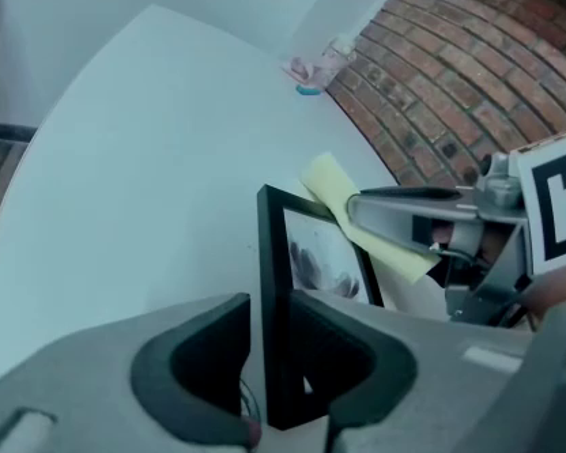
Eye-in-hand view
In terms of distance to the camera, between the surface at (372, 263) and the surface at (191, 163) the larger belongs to the surface at (372, 263).
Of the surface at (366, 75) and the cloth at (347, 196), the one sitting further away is the surface at (366, 75).
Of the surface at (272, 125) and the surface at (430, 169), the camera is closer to the surface at (272, 125).
